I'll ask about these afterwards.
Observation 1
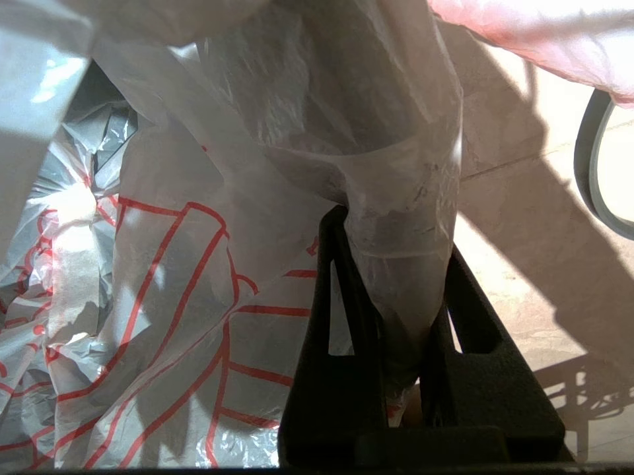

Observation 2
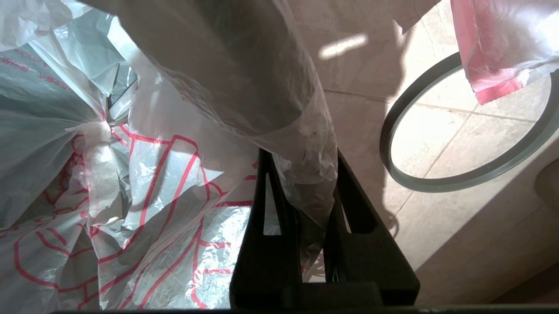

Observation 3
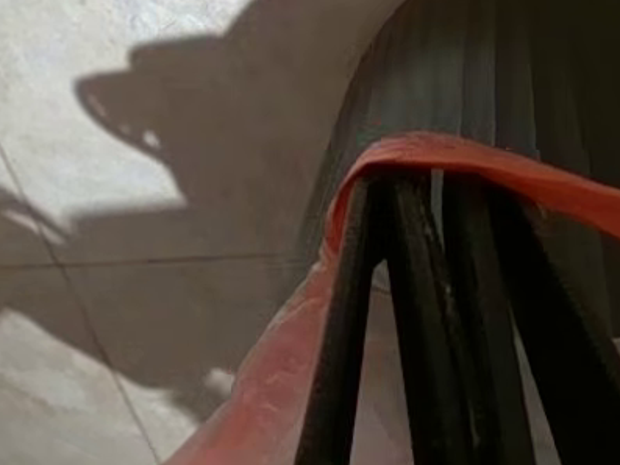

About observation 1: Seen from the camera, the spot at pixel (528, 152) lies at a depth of 37.0 cm.
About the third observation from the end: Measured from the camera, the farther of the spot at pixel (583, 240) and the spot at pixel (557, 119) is the spot at pixel (583, 240).
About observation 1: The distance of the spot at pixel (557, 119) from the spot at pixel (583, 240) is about 15.3 cm.
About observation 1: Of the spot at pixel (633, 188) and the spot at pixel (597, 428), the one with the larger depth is the spot at pixel (597, 428).
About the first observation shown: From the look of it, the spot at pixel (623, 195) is 40.2 cm from the camera.
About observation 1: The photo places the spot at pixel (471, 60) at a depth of 32.3 cm.
